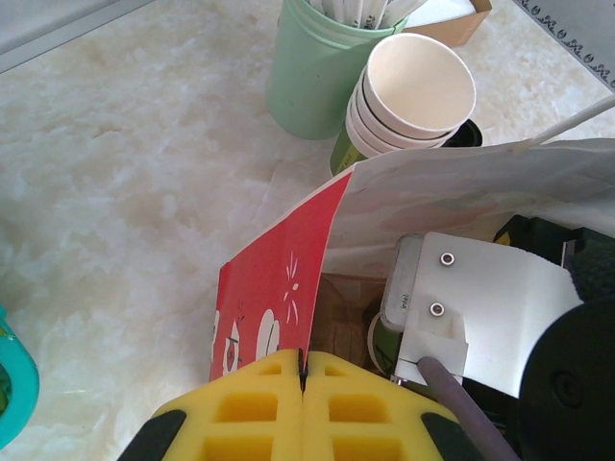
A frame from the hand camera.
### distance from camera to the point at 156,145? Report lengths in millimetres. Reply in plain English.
From where the picture was taken, the point at 156,145 is about 392 millimetres away.

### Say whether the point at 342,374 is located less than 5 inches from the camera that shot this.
yes

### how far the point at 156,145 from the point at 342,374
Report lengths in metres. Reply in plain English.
The actual distance between the point at 156,145 and the point at 342,374 is close to 0.372 metres.

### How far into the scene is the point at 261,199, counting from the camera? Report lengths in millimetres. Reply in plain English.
In this image, the depth of the point at 261,199 is roughly 397 millimetres.

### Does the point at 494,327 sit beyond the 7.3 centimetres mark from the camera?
yes

